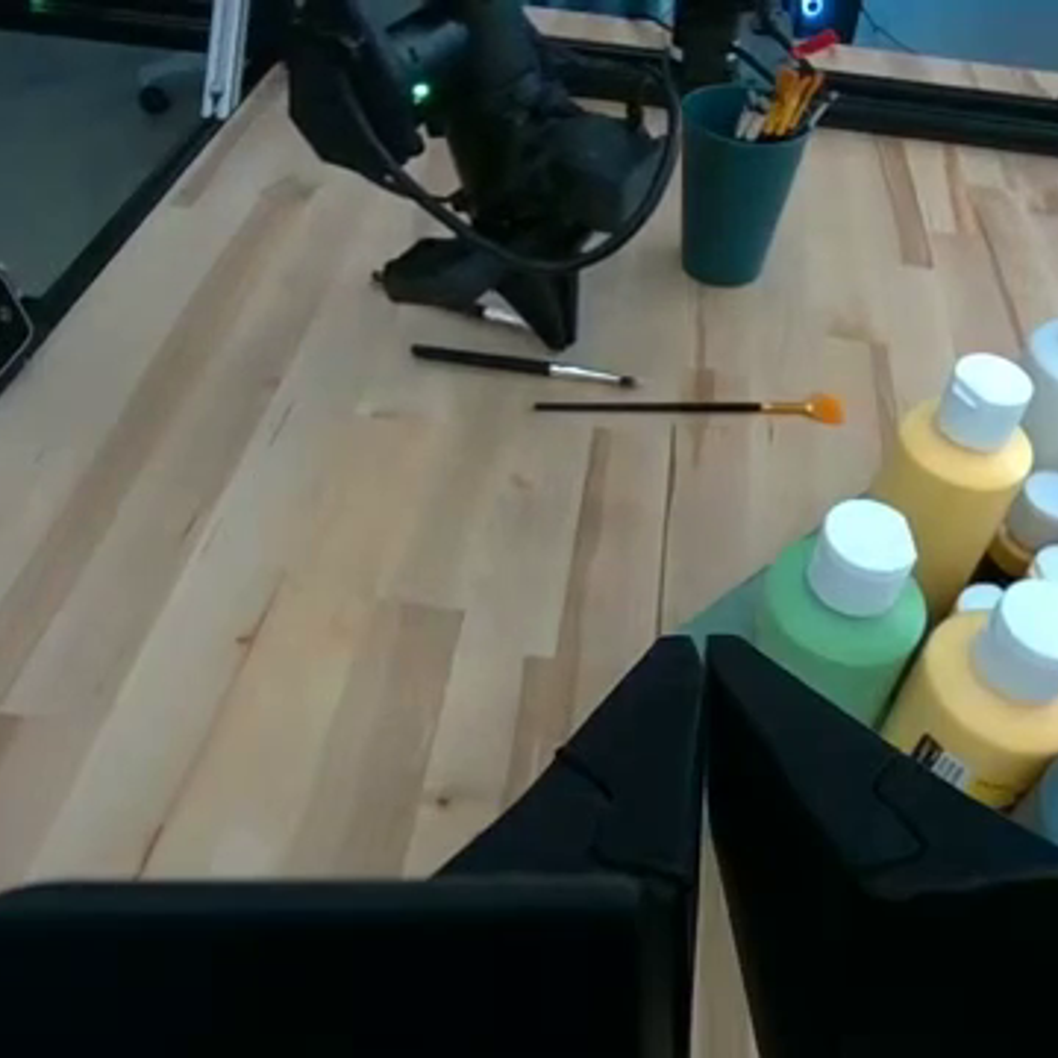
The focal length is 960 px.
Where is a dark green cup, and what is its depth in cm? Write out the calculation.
Location: (736, 174)
Endpoints: (745, 89), (745, 283)
Apparent size = 283 − 89 = 194 px
True size ≈ 12.1 cm
Depth = focal length × true size ÷ apparent size = 960 × 12.1 ÷ 194 = 59.9 cm
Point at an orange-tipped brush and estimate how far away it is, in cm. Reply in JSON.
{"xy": [821, 407], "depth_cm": 55.8}
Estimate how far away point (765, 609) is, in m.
0.286
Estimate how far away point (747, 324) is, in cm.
60.8
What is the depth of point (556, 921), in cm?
3.4
